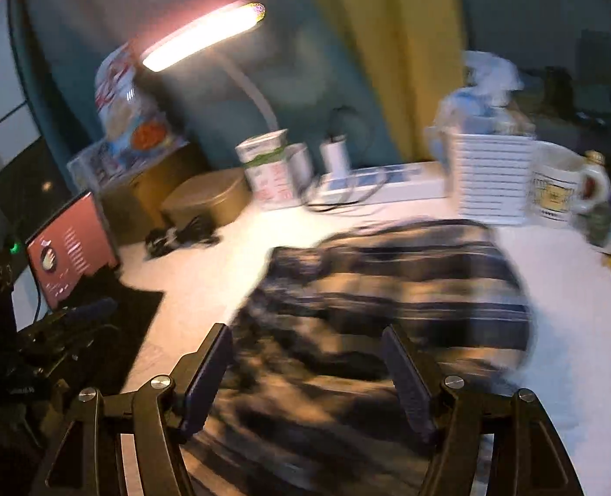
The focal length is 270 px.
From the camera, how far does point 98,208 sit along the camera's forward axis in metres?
0.390

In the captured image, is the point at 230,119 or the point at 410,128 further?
the point at 230,119

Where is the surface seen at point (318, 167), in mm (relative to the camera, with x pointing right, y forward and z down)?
(21, 443, -137)

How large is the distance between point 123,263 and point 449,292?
555mm

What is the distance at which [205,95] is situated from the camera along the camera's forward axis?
37.6 cm

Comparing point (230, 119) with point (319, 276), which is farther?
point (230, 119)

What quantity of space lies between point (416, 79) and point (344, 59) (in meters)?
0.093

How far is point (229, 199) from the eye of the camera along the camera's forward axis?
42.5 cm

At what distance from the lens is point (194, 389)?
0.069m

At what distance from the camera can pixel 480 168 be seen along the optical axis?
238mm

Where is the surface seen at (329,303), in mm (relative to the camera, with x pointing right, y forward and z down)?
(16, 180, 38)

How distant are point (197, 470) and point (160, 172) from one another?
1.598 feet

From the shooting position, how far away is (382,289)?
16.5 centimetres

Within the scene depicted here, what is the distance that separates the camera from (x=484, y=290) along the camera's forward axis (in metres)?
0.131

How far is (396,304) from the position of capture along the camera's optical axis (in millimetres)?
154

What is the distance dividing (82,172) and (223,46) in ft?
1.419

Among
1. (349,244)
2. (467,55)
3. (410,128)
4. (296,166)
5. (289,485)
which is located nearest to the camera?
(289,485)
